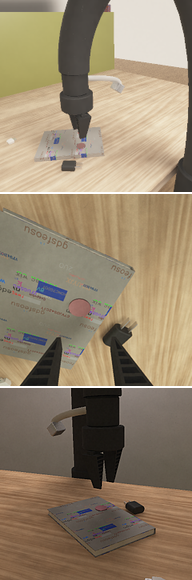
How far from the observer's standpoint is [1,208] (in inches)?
5.53

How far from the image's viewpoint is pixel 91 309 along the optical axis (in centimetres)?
18.2

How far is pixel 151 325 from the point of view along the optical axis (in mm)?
216

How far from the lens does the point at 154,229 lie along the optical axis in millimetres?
154

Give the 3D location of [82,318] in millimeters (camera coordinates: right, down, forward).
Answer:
(-17, 36, 189)

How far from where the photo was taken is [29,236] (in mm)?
140

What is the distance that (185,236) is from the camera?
158mm

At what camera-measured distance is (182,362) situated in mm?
263

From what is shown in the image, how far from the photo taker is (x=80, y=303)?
0.175 meters

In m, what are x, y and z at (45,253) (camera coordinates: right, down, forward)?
(-0.046, -0.032, 0.148)

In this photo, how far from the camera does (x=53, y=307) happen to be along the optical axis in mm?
178
